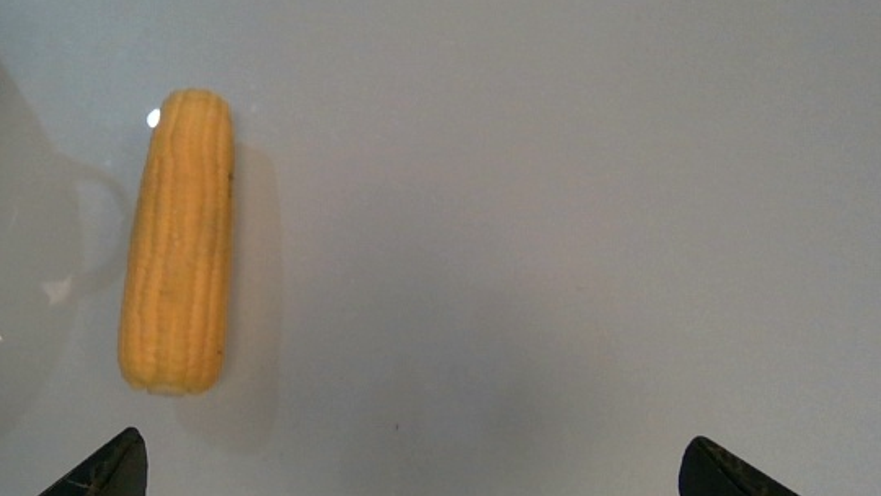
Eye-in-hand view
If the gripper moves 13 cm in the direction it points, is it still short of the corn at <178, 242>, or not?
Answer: Yes.
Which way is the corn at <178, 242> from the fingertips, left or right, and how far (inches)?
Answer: Left: 3.7 in.
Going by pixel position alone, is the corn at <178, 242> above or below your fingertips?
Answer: Above.
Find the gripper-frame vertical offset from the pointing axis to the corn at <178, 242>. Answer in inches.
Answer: Down: 2.2 in.
